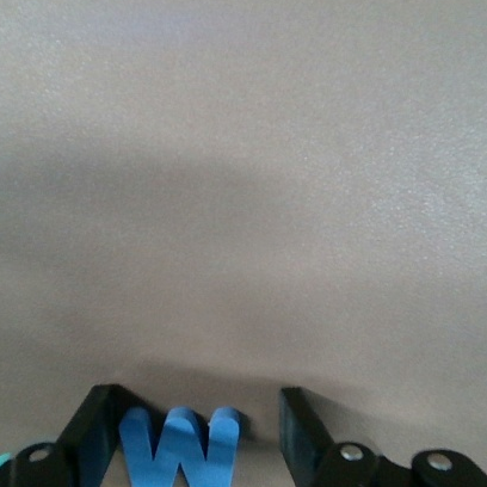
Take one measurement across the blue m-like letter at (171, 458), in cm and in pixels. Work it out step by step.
Real span ≈ 3.5 cm
Edges: (125, 458), (234, 458)
Span in pixels = 234 - 125 = 109 px
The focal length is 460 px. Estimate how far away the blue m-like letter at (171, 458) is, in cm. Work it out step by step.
Depth = focal length * real span / span in pixels = 460 * 3.5 / 109 = 14.8 cm
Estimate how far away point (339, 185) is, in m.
0.142
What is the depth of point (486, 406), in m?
0.147
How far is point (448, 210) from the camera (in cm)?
14.1
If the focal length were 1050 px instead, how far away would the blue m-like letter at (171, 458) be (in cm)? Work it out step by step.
Depth = focal length * real span / span in pixels = 1050 * 3.5 / 109 = 33.7 cm
